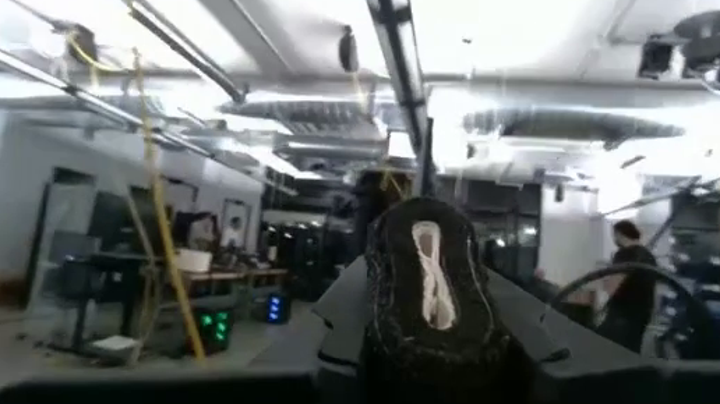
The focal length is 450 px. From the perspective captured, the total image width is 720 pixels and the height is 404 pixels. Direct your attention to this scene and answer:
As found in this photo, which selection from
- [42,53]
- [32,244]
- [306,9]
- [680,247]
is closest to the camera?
[306,9]

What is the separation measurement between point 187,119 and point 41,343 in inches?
108.60

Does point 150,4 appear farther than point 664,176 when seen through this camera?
No

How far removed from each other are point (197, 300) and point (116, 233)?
111.5 centimetres

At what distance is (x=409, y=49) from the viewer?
264.1 cm

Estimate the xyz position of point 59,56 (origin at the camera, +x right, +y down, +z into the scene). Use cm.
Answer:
(-289.5, -140.5, 433.5)

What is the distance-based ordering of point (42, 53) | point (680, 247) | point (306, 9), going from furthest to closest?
point (680, 247) > point (42, 53) > point (306, 9)

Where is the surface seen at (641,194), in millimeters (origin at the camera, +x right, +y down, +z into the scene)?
(3118, -85, 4899)

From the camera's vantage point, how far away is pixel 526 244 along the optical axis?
5.097m

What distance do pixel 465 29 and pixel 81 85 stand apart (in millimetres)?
3740

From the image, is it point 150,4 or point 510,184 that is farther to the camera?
point 510,184

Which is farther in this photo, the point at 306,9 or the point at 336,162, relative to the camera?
the point at 336,162

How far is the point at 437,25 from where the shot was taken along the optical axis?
3.285 m

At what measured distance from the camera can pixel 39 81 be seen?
446.1 centimetres

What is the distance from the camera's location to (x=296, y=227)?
577.0 centimetres

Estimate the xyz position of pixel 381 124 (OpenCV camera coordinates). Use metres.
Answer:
(0.240, -0.856, 4.967)

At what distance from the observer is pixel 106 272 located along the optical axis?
4.478 m

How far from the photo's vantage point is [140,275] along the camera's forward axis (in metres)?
4.580

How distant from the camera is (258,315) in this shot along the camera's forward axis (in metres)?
5.748

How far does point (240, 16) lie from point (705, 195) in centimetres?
498.4

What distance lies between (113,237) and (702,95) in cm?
554.9

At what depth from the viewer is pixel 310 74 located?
456.0 centimetres

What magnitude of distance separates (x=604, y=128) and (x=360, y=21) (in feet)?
8.490
